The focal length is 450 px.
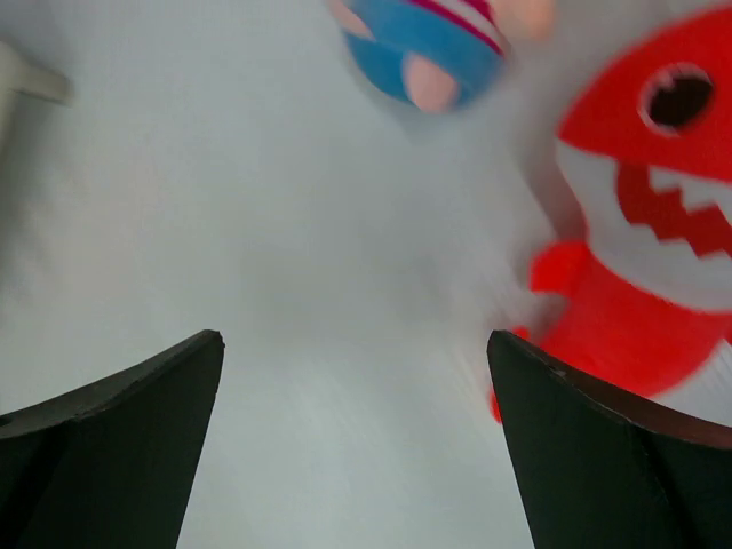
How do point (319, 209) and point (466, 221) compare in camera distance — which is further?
point (319, 209)

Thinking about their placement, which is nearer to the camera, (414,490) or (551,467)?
(551,467)

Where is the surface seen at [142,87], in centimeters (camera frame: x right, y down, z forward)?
(-19.1, -16.4, 38.0)

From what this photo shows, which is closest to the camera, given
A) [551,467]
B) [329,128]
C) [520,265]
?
[551,467]

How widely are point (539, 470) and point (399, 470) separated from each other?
8.98 inches

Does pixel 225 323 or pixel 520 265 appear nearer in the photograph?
pixel 520 265

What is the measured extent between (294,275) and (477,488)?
7.77 inches

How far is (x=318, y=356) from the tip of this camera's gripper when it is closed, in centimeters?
19.2

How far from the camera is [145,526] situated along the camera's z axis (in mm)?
97

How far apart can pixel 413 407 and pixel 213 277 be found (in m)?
0.19

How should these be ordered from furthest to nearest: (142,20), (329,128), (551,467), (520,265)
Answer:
(142,20) > (329,128) > (520,265) > (551,467)

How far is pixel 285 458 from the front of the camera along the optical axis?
0.35 meters

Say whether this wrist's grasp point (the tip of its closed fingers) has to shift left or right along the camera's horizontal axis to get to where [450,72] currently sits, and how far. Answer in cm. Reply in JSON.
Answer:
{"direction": "right", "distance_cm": 4.6}

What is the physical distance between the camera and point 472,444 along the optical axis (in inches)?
11.81

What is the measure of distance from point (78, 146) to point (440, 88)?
0.35 m

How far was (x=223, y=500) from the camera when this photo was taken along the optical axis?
36.8 centimetres

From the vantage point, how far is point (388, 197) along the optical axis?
312mm

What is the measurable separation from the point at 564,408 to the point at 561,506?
0.88 inches

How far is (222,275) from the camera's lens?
360 millimetres

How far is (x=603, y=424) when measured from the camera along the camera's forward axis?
0.258ft

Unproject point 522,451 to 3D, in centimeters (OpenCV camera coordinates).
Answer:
(4.2, 4.7, 12.1)

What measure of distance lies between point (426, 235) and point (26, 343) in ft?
1.35

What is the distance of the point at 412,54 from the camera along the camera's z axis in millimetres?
225

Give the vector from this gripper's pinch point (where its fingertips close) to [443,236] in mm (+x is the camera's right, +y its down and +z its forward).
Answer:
(55, -48, 152)

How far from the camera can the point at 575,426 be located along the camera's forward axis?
8.9cm

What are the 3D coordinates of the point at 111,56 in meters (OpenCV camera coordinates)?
(-0.224, -0.195, 0.390)

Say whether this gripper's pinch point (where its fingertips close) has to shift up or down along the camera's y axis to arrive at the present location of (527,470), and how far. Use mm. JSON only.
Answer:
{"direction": "down", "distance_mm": 31}
